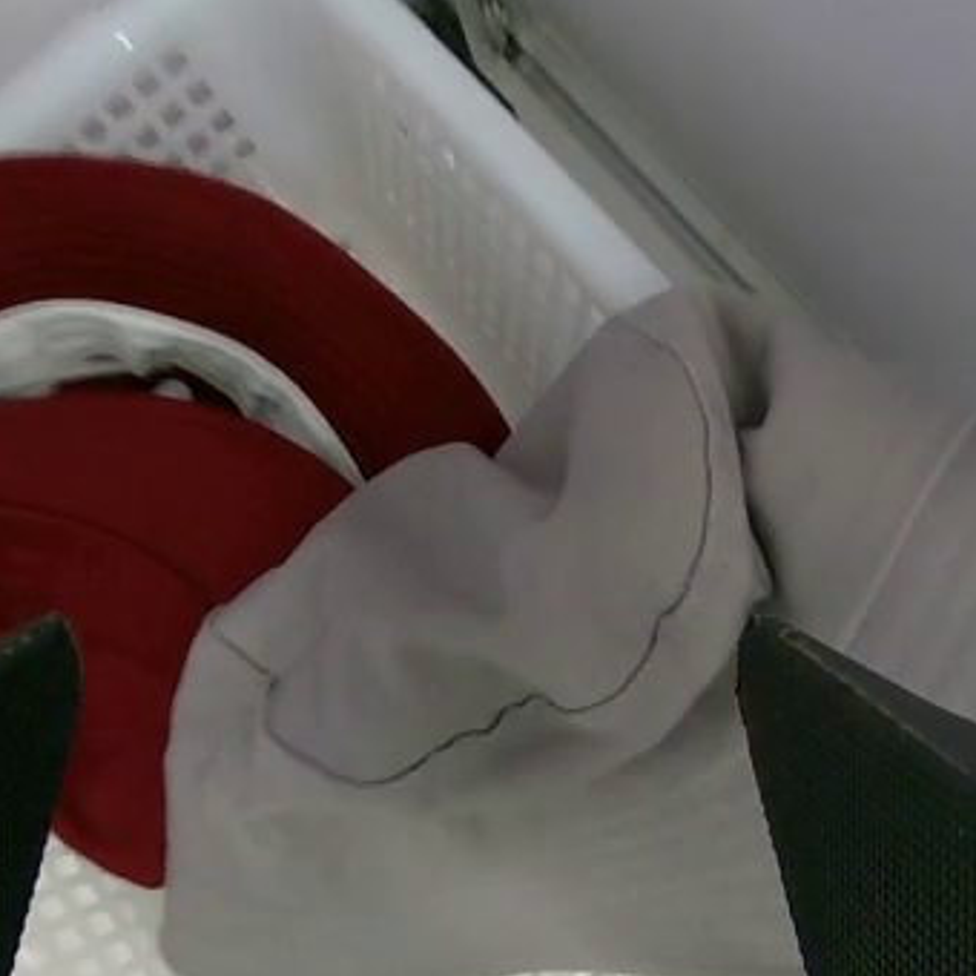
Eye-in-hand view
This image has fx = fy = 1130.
Query: Would nudging the grey hat seen at (480, 704) rightward in the camera's view give it more room from the dark red hat seen at (67, 483)?
Result: yes
Query: Is the dark red hat seen at (67, 483) inside a full-height crop that spans from the image's right edge to the gripper?
Result: no
Query: Viewed upside down, would the grey hat seen at (480, 704) look lower in the photo than the dark red hat seen at (67, 483)?
Result: no
Query: Was the camera aimed too far left to have the white slatted basket seen at (265, 12) centred?
Result: no
